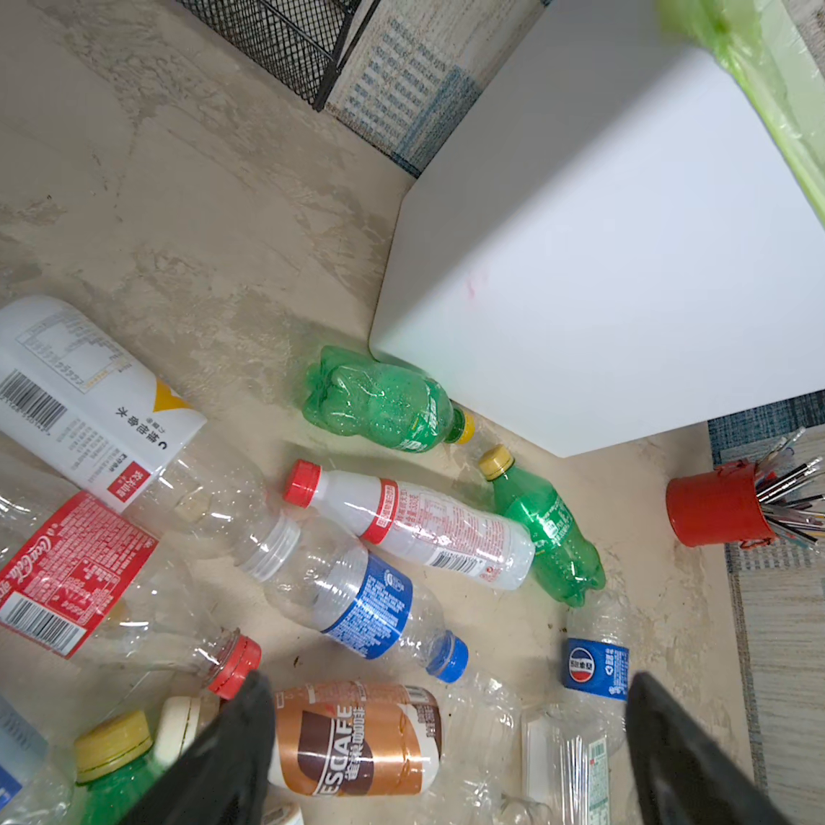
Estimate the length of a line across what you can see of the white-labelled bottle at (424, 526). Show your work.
Physical size ~ 19.9 cm
Edges: (288, 483), (531, 561)
Size in pixels = sqrt((531 - 288)**2 + (561 - 483)**2) = 255 px
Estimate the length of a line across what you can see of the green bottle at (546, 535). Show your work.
Physical size ~ 15.6 cm
Edges: (489, 451), (586, 593)
Size in pixels = sqrt((586 - 489)**2 + (593 - 451)**2) = 172 px
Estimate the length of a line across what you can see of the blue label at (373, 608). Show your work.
Physical size ~ 3.7 cm
Edges: (356, 598), (404, 627)
Size in pixels = sqrt((404 - 356)**2 + (627 - 598)**2) = 56 px
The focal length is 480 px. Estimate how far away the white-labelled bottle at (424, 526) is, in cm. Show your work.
Depth = focal length * physical size / size in pixels = 480 * 19.9 / 255 = 37.5 cm
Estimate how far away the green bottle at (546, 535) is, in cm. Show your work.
Depth = focal length * physical size / size in pixels = 480 * 15.6 / 172 = 43.5 cm
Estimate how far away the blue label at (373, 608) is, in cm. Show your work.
Depth = focal length * physical size / size in pixels = 480 * 3.7 / 56 = 31.7 cm
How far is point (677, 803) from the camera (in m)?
0.077
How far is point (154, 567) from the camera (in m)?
0.249
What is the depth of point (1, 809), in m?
0.193
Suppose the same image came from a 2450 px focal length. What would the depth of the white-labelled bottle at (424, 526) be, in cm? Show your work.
Depth = focal length * physical size / size in pixels = 2450 * 19.9 / 255 = 191.2 cm
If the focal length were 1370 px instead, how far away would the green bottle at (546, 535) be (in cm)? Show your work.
Depth = focal length * physical size / size in pixels = 1370 * 15.6 / 172 = 124.3 cm
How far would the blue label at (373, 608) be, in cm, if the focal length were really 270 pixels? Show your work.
Depth = focal length * physical size / size in pixels = 270 * 3.7 / 56 = 17.8 cm
